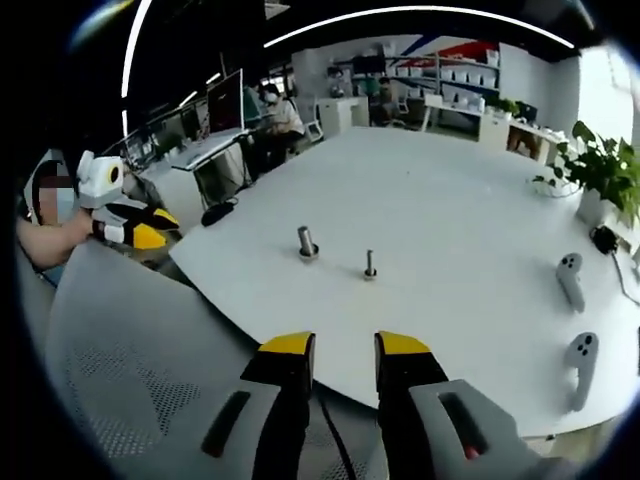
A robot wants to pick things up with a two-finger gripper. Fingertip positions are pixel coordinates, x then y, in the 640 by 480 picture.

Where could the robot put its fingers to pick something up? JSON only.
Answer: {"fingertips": [[359, 270], [380, 269]]}

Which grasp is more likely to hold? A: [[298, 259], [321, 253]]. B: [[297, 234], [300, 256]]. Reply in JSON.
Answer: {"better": "B", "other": "misses"}

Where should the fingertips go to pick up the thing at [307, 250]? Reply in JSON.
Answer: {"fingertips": [[289, 245], [323, 239]]}

